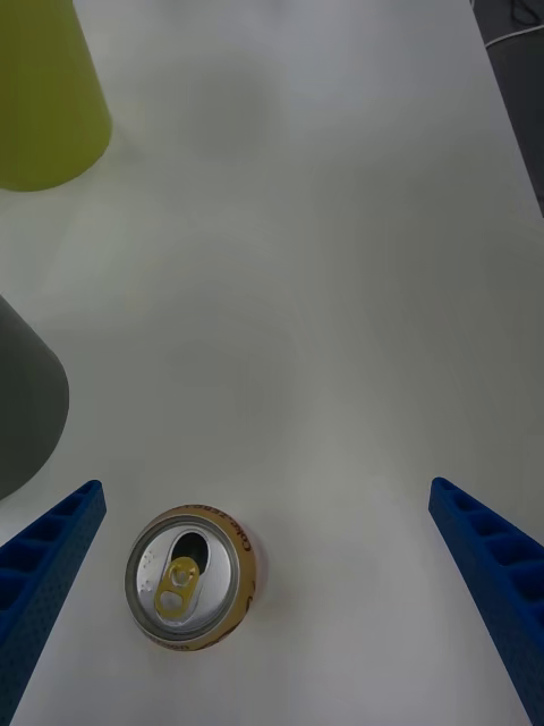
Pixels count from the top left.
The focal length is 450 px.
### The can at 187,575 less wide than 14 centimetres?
Yes

